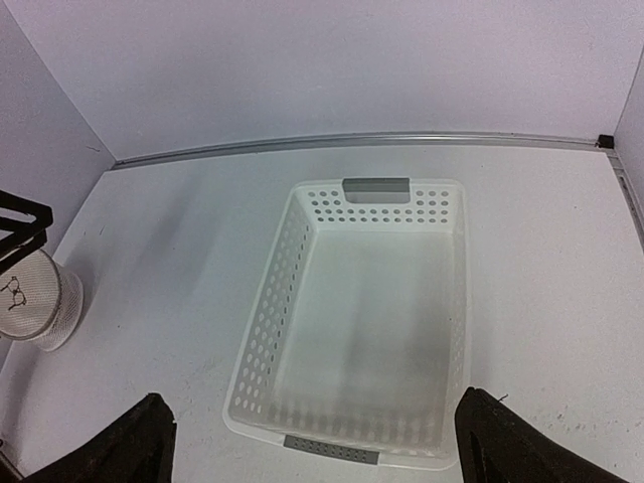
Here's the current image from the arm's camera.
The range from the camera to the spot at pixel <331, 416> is 0.333 m.
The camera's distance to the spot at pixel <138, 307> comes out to 0.487 m.
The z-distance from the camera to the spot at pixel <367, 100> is 0.545 m.
